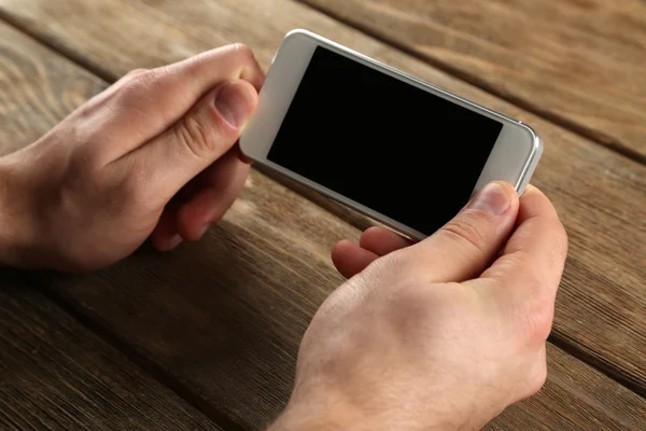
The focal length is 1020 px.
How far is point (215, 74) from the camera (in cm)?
43.8
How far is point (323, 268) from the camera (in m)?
0.458
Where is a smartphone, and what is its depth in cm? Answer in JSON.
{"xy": [380, 137], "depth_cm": 43.2}
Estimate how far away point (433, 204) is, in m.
0.425
